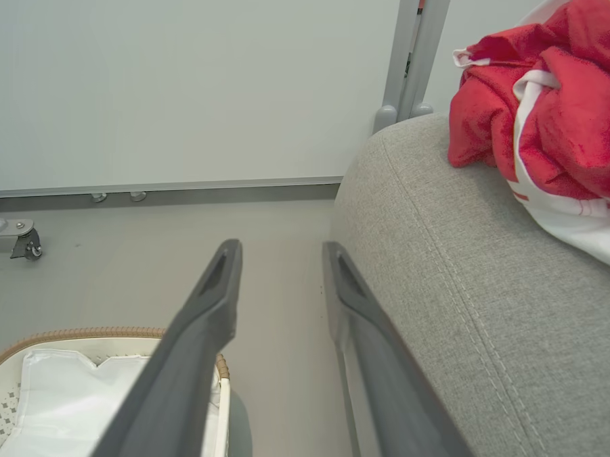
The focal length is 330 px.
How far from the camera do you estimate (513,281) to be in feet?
0.72

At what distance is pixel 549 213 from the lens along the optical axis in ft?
0.74

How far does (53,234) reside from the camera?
0.70 meters

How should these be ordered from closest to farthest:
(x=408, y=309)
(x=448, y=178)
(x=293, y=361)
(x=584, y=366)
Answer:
(x=584, y=366) < (x=408, y=309) < (x=448, y=178) < (x=293, y=361)

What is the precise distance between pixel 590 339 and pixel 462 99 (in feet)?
0.59

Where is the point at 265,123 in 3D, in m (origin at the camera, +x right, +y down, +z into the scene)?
(-0.078, -0.205, 0.641)

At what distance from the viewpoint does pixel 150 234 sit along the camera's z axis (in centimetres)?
70.4

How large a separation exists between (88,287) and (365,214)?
1.828 feet

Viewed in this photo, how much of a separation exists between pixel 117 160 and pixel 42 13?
11.05 inches

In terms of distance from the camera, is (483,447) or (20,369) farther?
(20,369)

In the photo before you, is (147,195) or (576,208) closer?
(576,208)

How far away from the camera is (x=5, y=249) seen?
658 mm

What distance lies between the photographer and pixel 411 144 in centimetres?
34.7

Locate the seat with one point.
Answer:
[487, 304]

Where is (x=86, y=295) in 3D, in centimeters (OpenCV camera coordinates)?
(-41.1, 12.7, 58.7)

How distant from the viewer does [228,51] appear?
21.48 inches

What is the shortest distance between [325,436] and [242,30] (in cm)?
62.0

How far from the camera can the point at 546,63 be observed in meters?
0.23

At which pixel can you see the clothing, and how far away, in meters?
(575, 115), 0.192 meters
